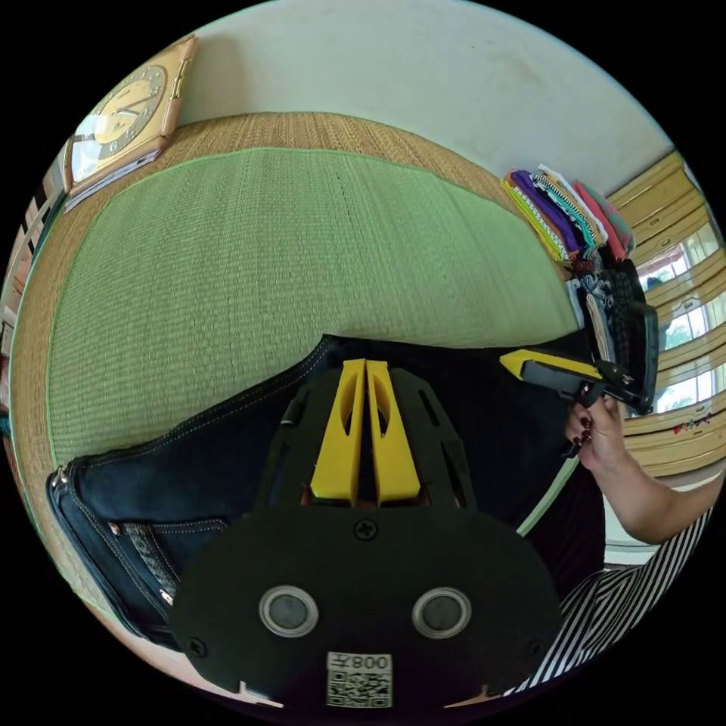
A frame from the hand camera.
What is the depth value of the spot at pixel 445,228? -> 33.1 cm
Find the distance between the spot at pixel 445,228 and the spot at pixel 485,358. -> 25.8 cm
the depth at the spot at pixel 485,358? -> 26.8 cm
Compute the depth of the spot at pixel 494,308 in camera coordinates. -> 32.6 cm
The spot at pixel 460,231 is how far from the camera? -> 34.5 cm
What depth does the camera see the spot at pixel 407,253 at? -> 28.2 cm
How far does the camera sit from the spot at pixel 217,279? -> 19.1 cm
